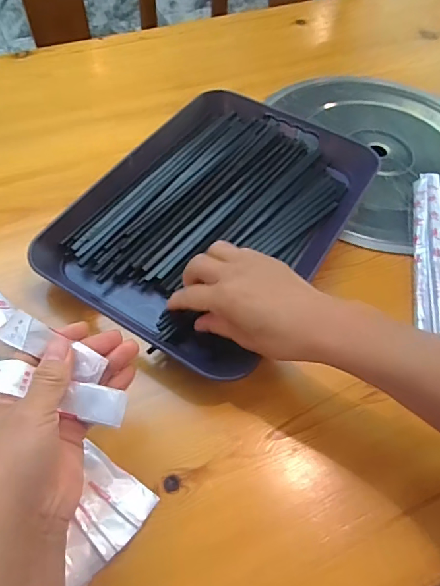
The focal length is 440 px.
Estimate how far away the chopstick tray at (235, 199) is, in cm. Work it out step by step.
Edges: (298, 118), (149, 350)
True size ≈ 29.8 cm
Size in the image = sqrt((298 - 149)^2 + (350 - 118)^2) = 276 px
Distance from the camera = focal length * true size / size in the image = 440 * 29.8 / 276 = 47.5 cm
